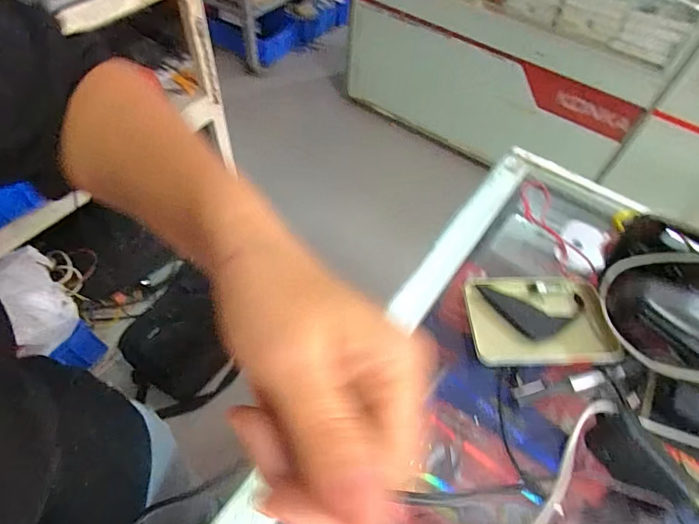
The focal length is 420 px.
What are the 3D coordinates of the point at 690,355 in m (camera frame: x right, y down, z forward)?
(0.294, 0.081, 0.361)

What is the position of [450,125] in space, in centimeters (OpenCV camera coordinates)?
(43.7, -59.4, 181.3)

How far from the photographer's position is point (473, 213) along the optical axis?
492 millimetres

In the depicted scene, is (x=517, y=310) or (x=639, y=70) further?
(x=639, y=70)

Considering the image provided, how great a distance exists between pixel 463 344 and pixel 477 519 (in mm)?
196

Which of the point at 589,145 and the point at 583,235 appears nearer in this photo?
the point at 583,235

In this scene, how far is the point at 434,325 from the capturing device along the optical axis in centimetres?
54.5

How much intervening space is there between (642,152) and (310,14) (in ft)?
5.298

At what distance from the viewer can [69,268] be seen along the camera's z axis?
1069 mm

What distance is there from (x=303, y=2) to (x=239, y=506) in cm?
228.1

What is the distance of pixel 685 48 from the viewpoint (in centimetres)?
114.7

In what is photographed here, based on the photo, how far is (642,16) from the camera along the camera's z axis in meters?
1.157

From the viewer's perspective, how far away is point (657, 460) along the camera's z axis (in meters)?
0.300

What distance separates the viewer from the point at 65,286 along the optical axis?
103.1cm

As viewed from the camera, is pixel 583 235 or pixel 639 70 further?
pixel 639 70

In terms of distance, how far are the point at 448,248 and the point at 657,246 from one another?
200 mm

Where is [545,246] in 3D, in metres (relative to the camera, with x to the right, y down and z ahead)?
(0.272, -0.021, 0.579)

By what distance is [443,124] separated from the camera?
183.5 centimetres

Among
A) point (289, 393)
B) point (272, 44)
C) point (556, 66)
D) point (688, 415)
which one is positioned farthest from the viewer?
point (272, 44)

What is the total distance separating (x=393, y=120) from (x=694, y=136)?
1.115m

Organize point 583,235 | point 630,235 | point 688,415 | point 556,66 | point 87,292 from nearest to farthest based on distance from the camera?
point 688,415 < point 630,235 < point 583,235 < point 87,292 < point 556,66

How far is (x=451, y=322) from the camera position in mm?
540

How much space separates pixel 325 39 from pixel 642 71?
4.585 feet
